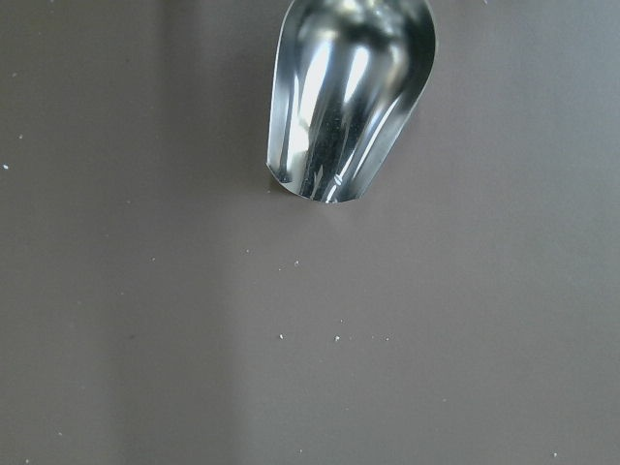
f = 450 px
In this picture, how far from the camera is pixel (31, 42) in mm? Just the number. 304
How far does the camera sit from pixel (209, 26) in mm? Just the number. 307
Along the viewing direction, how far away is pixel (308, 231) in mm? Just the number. 321
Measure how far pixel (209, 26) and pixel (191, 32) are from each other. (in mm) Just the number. 13
